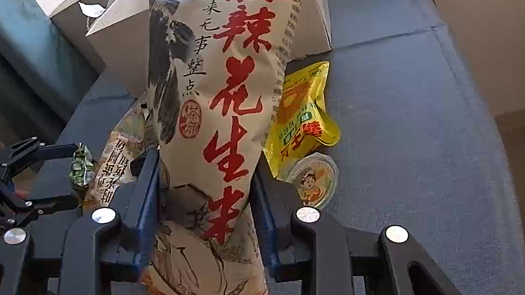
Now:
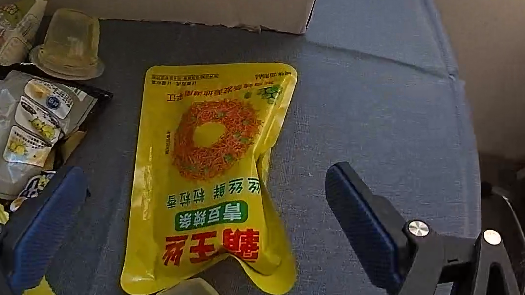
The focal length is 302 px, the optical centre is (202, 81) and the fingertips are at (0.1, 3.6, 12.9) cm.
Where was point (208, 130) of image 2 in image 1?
[289, 99]
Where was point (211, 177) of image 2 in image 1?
[294, 113]
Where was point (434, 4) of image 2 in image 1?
out of view
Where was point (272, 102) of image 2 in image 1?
[316, 75]
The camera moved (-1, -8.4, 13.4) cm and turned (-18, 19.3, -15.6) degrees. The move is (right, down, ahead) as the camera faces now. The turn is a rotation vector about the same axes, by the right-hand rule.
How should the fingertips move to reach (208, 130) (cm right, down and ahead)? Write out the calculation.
In image 1: (289, 99)
Lens distortion: small
Corrected for the turn = (289, 99) rotated by (18, -19.3, 15.6) degrees = (191, 13)
Parallax in y = 13 − 130 = -117 px
Pixels from centre = 13 − 81 = -68 px
Depth = (focal length × move down − pixels from centre × move ahead) ÷ parallax = (302 × (-8.4) − (-68) × 13.4) ÷ (-117) = (-2536.8 − (-911.2)) ÷ (-117) = -1625.6 ÷ (-117) = 13.9 cm
Right of the camera = (x − centre x) × depth ÷ focal length = (208 − 202) × 13.9 ÷ 302 = 0.3 cm
Down from the camera = (y − centre y) × depth ÷ focal length = (130 − 81) × 13.9 ÷ 302 = 2.3 cm
From the fingertips = (right, down, depth) − fingertips = (0.3, 2.3, 13.9) − (0.1, 3.6, 12.9) = (0.2, -1.3, 1.0) cm
Between the fingers? maybe
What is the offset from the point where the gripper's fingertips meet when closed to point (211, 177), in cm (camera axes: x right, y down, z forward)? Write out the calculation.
In image 1: (294, 113)
Lens distortion: small
Corrected for the turn = (294, 113) rotated by (18, -19.3, 15.6) degrees = (192, 27)
Parallax in y = 27 − 177 = -150 px
Pixels from centre = 27 − 81 = -54 px
Depth = (focal length × move down − pixels from centre × move ahead) ÷ parallax = (302 × (-8.4) − (-54) × 13.4) ÷ (-150) = (-2536.8 − (-723.6)) ÷ (-150) = -1813.2 ÷ (-150) = 12.1 cm
Right of the camera ≈ 0.4 cm
Down from the camera ≈ 4.0 cm
From the fingertips = (right, down, depth) − fingertips = (0.4, 4.0, 12.1) − (0.1, 3.6, 12.9) = (0.3, 0.4, -0.8) cm
Between the fingers? yes
